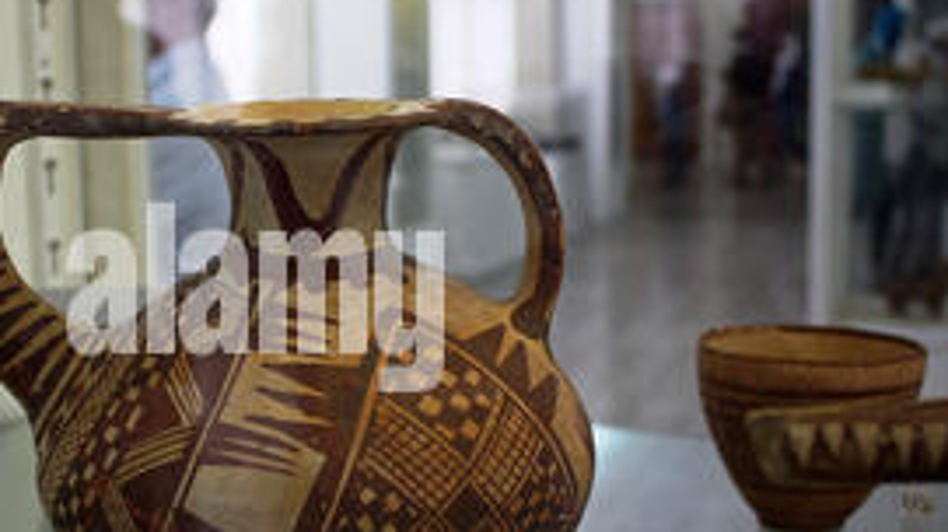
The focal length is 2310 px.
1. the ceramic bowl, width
0.093m
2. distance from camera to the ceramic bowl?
0.924m
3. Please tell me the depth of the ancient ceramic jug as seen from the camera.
0.801m
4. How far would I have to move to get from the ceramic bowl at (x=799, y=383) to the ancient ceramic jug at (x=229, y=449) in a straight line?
0.259m
